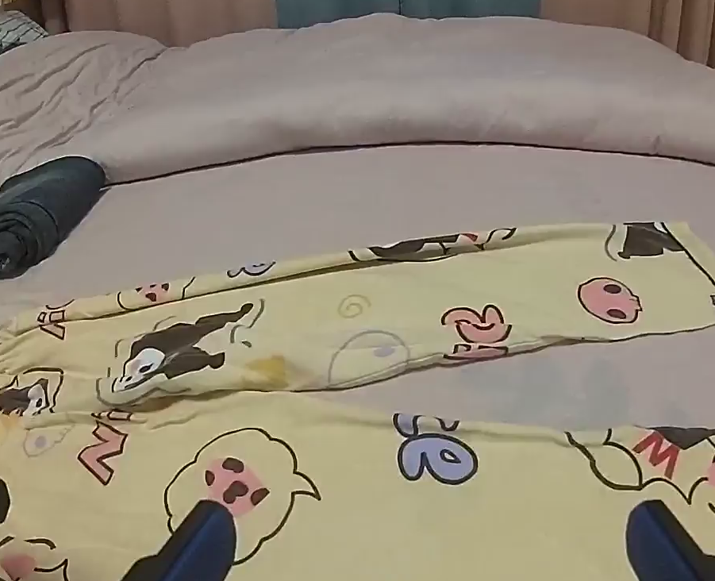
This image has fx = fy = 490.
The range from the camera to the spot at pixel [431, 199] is 19.7 in.
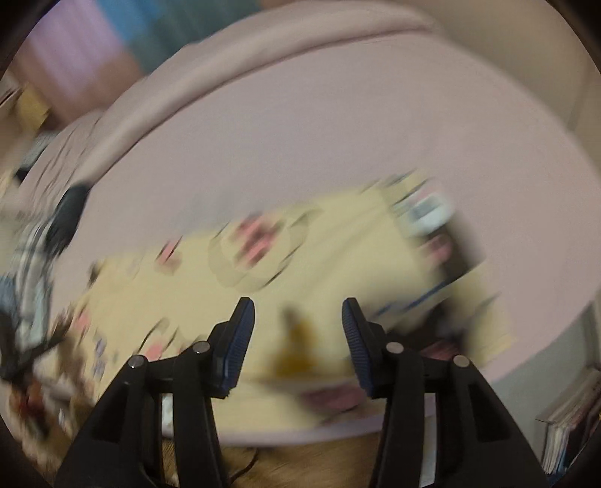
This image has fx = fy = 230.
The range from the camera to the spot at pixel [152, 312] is 7.2 in.
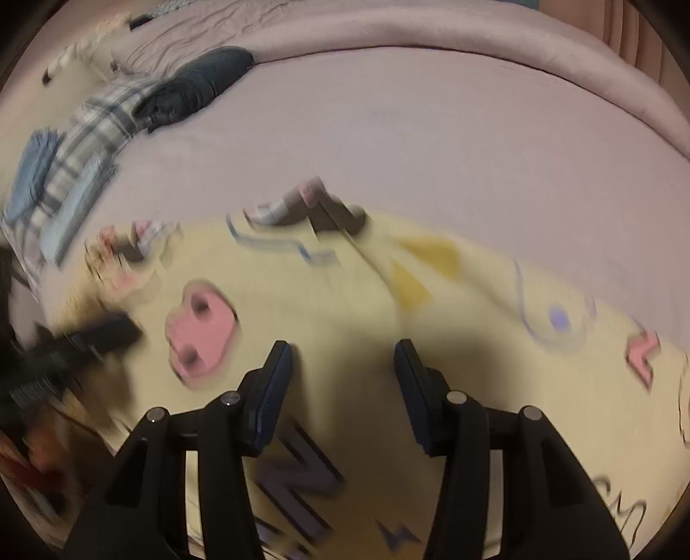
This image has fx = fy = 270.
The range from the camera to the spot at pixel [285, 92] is 11.3 in.
